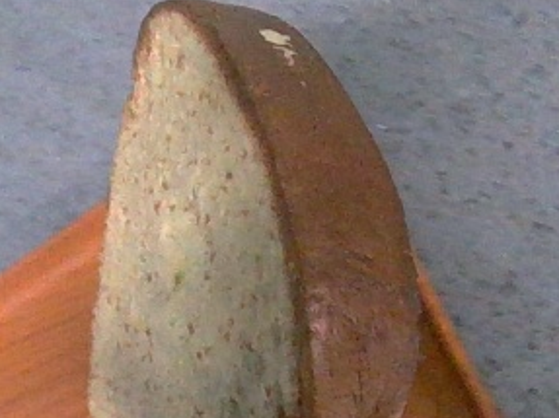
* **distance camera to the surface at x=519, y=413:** 20.3 cm.
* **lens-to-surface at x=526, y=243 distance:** 21.9 cm.
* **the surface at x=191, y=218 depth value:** 12.6 cm.
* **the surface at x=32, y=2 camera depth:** 37.7 cm.
